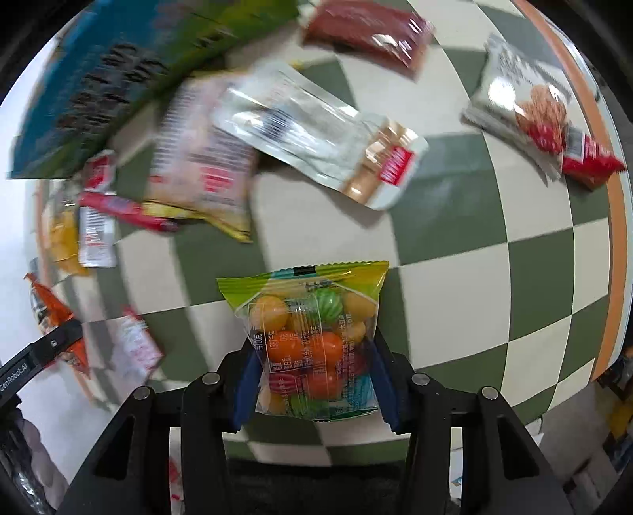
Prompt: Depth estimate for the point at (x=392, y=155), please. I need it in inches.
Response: Around 5.0 in

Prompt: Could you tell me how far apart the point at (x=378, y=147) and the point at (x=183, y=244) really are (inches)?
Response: Around 5.9 in

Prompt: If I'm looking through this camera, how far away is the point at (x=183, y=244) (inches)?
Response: Around 6.4 in

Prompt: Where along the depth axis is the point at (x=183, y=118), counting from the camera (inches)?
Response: Around 5.8 in

